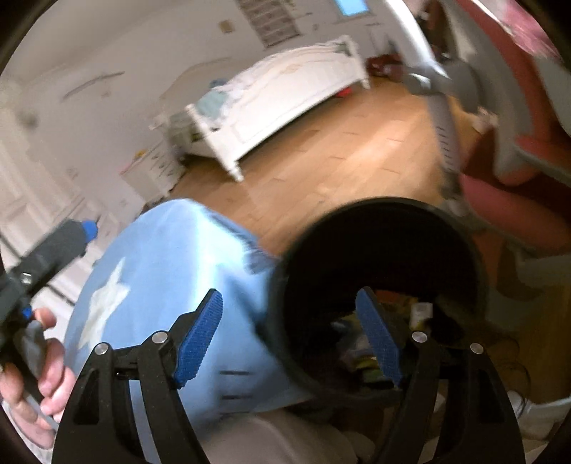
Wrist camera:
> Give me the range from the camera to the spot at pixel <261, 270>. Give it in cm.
30.0 centimetres
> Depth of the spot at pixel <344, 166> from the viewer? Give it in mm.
1172 millimetres
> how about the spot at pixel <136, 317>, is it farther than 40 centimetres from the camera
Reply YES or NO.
NO
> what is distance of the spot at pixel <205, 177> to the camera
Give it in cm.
204.3 centimetres
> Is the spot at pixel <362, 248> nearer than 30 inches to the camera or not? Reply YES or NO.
YES
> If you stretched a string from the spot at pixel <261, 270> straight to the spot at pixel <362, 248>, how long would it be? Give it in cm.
18.1 centimetres
